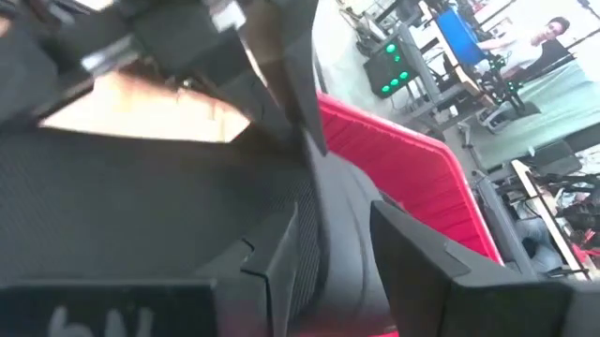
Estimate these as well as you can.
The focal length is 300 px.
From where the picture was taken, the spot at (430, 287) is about 0.2 ft away.
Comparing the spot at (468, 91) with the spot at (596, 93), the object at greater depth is the spot at (596, 93).
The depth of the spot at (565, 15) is 10.9 ft.
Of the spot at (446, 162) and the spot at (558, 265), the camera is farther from the spot at (558, 265).
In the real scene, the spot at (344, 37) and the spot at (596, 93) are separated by 11.0 ft, point to point.
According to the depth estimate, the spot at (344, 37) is 11.9 ft from the camera.
